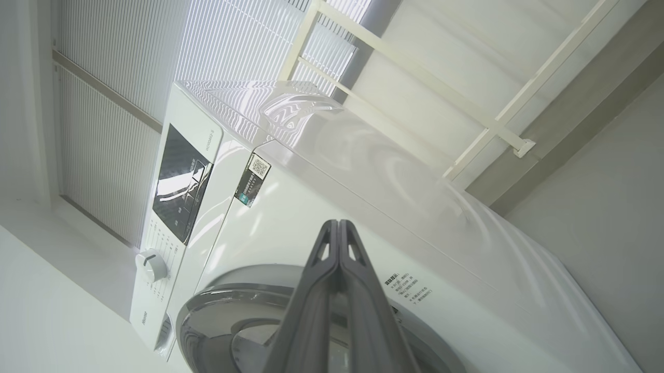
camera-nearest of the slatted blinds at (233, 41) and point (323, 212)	Point (323, 212)
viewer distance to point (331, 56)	97.7 cm
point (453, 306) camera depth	26.2 cm
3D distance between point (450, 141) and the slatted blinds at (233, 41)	102.9 cm
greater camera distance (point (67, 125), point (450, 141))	Point (67, 125)
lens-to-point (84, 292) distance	131.3 cm
